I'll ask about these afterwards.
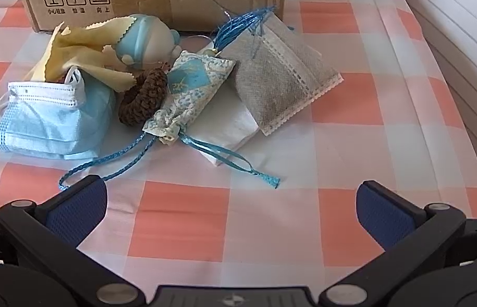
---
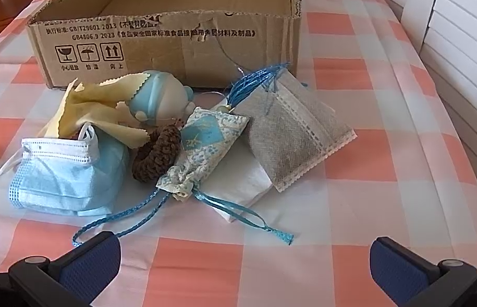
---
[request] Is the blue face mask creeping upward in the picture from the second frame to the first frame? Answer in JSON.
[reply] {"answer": "yes"}
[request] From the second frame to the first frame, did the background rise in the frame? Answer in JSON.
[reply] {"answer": "yes"}
